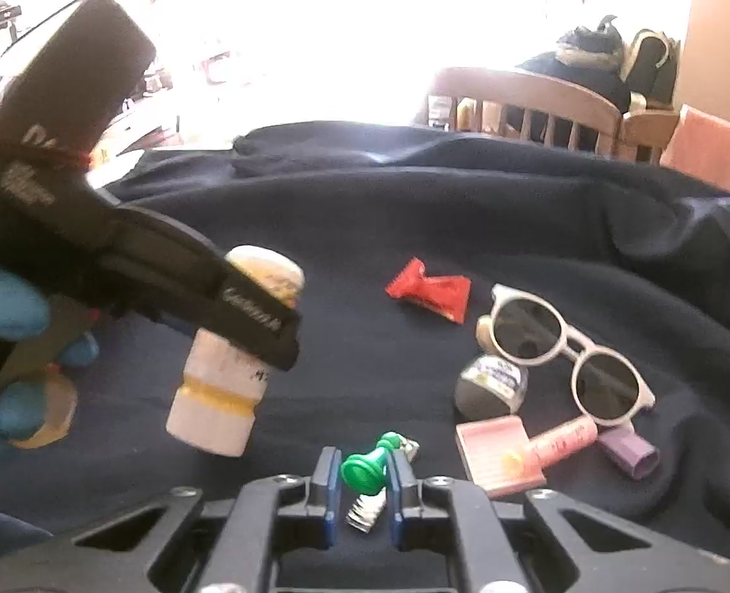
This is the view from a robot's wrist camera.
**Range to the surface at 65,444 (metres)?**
About 0.255 metres

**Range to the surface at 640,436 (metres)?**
About 0.236 metres

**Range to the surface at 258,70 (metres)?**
About 3.776 metres

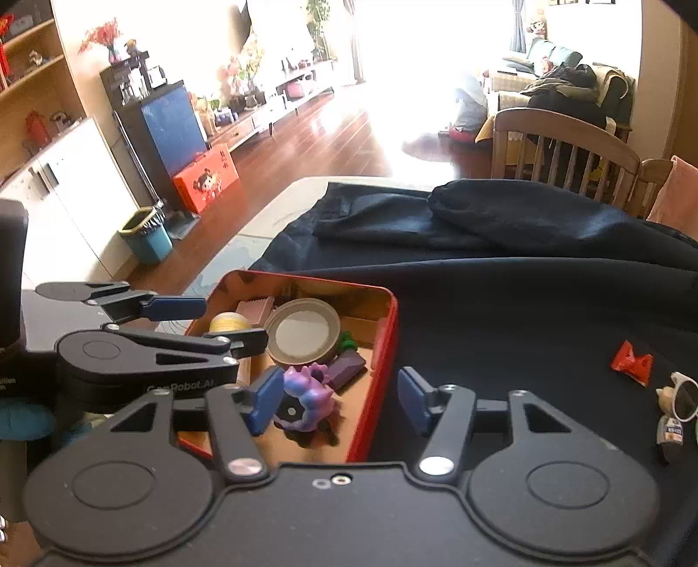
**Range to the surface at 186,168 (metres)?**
About 1.865 metres

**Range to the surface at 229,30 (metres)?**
About 2.159 metres

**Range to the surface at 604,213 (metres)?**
About 0.317 metres

